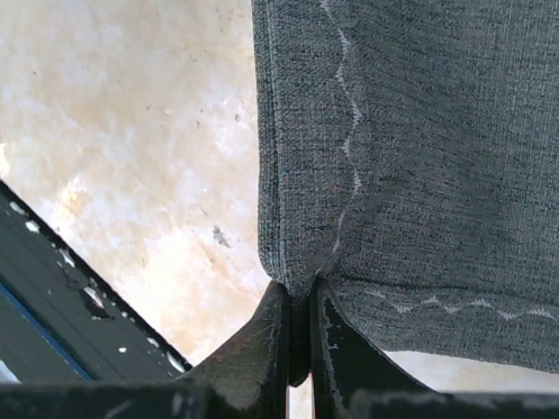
Q1. Need the farther of the point at [129, 199] and the point at [415, 67] from the camera.
A1. point at [129, 199]

Q2. Does the point at [528, 309] lie beyond 28 centimeters of the camera?
A2. no

Q3. Work out which of the point at [531, 215] and the point at [116, 14] is closer to the camera.
A3. point at [531, 215]

Q4. How far back is the point at [126, 351] relative to the point at [510, 230], as seen by the camera? (Unit: centimetres) Number only.
A4. 12.9

Q5. How much distance lies between the point at [116, 14] and the point at [531, 215], point to point? (Unit: centimetres) Number only.
A5. 21.0

Q6. How far would I have to move to get from the point at [126, 351] to the point at [528, 309] in a straight line? (Unit: centimetres) Number only.
A6. 22.7

Q7. how far between the point at [415, 67] and the point at [510, 230]
(Unit: centimetres) Number only.
A7. 6.6

